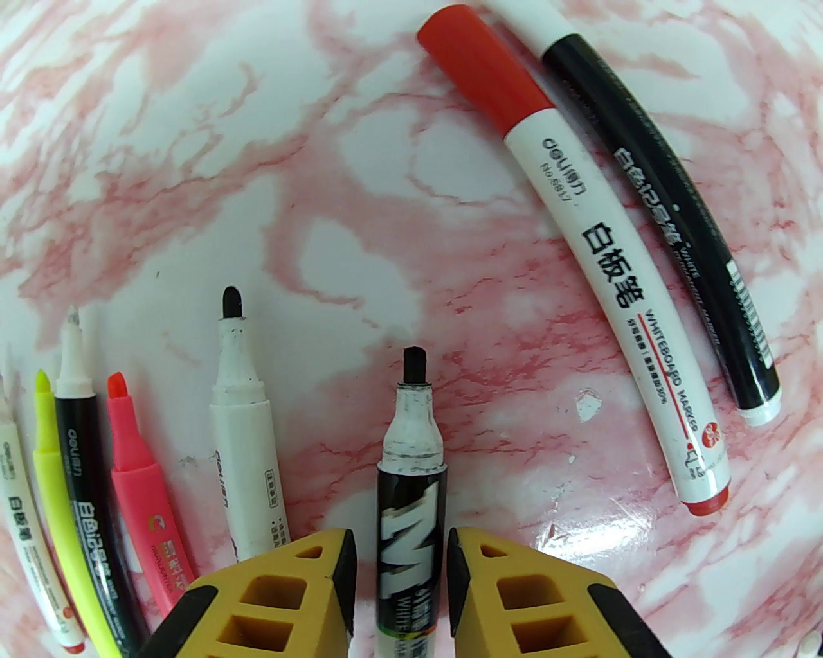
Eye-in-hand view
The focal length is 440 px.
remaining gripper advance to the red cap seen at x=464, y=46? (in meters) roughly 0.046 meters
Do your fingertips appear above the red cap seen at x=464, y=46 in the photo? no
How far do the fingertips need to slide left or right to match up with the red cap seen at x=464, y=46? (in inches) right: 0.9 inches
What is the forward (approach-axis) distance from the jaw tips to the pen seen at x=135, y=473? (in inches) roughly 0.3 inches
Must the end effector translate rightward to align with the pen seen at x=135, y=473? no
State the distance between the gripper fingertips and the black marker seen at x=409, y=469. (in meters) roughly 0.020 meters
